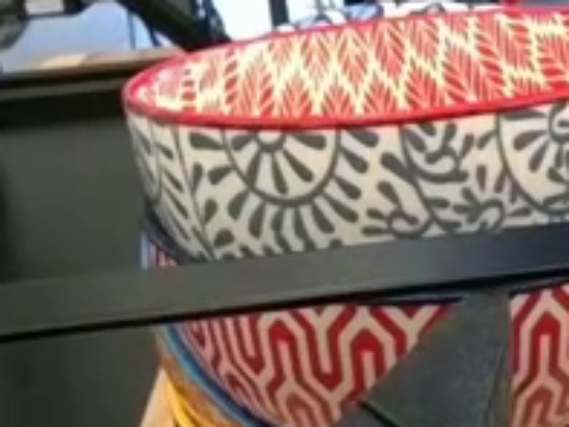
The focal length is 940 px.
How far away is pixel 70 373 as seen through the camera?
17.16 inches

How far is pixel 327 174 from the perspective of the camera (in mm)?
157

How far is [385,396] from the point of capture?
77 mm

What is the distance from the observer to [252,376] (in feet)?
0.607

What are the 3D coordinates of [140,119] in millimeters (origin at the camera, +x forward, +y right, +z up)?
(183, -25, 18)

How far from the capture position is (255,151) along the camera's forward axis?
162 mm

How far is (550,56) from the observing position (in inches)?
8.77

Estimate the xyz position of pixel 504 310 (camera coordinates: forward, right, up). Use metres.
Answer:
(0.096, 0.023, -0.010)

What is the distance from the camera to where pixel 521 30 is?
236 mm

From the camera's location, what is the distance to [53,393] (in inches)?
16.74

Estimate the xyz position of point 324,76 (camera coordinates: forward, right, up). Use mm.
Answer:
(238, 11, 34)

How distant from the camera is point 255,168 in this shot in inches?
6.42
